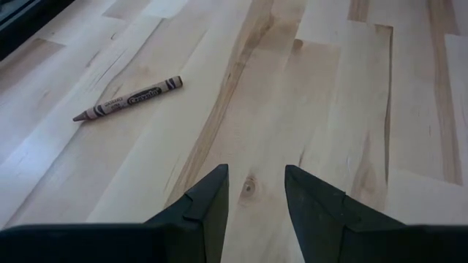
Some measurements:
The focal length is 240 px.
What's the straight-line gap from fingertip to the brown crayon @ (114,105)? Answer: 5.7 in
